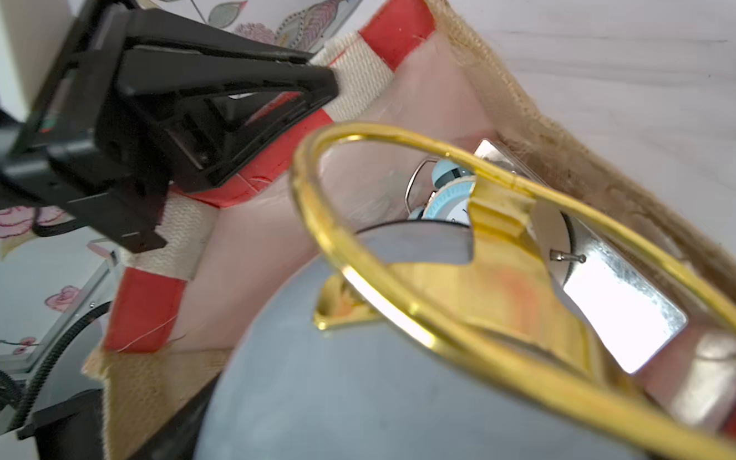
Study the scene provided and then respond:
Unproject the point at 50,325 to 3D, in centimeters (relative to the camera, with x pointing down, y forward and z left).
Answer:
(13.1, 67.7, 48.6)

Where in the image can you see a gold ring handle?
(376, 129)

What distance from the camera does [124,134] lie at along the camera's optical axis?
14.6cm

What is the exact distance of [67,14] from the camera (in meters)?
0.160

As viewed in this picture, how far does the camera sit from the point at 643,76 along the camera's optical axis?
299mm

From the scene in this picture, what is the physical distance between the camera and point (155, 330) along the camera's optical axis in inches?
8.64

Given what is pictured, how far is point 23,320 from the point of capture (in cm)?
64.6

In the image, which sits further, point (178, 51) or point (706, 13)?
point (706, 13)

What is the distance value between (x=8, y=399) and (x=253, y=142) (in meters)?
0.736

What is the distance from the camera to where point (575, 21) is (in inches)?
13.40

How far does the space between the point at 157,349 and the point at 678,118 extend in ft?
1.336

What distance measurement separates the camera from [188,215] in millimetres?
213

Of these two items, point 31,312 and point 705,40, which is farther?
point 31,312

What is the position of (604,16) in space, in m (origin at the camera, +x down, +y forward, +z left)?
(-0.200, 0.326, -0.239)

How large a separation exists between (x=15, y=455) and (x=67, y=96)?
324 millimetres

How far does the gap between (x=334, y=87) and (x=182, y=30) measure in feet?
0.216

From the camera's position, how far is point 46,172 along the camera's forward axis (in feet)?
0.440
